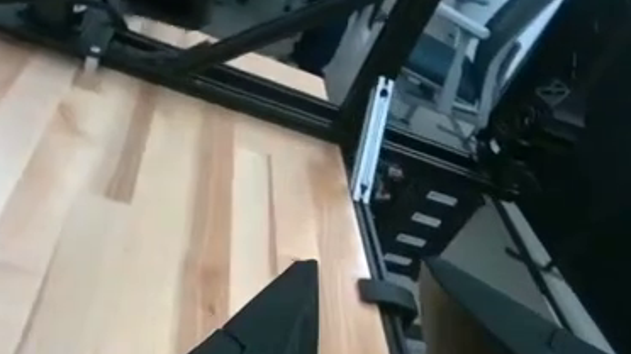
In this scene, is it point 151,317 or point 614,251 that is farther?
point 614,251

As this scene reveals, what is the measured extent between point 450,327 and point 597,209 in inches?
98.12

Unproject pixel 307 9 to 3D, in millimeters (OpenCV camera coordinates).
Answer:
(-8, -184, 608)

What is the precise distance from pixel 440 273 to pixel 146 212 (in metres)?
0.406

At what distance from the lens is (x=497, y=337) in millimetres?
71

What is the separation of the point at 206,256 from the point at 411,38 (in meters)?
0.346

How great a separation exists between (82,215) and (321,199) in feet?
0.827

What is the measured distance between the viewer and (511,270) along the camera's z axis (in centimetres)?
237.5

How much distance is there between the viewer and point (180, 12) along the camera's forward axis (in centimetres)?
22.7

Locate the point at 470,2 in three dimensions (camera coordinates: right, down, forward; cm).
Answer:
(68.1, -76.5, 241.1)

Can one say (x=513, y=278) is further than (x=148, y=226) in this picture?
Yes

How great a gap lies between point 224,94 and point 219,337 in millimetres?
603

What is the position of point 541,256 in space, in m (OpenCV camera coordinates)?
(1.046, 0.369, 2.505)

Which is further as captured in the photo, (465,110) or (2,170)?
(465,110)

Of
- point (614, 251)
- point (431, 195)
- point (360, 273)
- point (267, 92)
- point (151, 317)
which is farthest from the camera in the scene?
point (614, 251)

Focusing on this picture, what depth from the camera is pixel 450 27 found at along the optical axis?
7.003ft

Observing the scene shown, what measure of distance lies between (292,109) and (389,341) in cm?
33.2

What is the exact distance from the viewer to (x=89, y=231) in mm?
424

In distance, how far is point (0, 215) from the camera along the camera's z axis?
40.0 cm

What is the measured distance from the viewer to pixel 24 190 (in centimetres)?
42.9

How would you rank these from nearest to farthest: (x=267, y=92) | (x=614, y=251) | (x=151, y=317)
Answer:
(x=151, y=317), (x=267, y=92), (x=614, y=251)

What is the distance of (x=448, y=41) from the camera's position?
218.0 centimetres

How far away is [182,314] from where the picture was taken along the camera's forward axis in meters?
0.401
